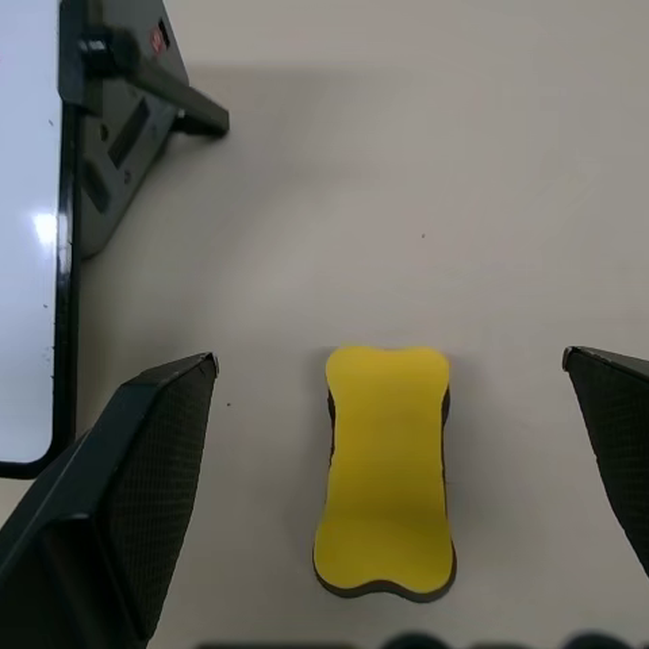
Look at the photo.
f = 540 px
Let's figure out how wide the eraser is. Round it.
The eraser measures 3 centimetres across.
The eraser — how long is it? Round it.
The maximum extent of the eraser is roughly 7 centimetres.
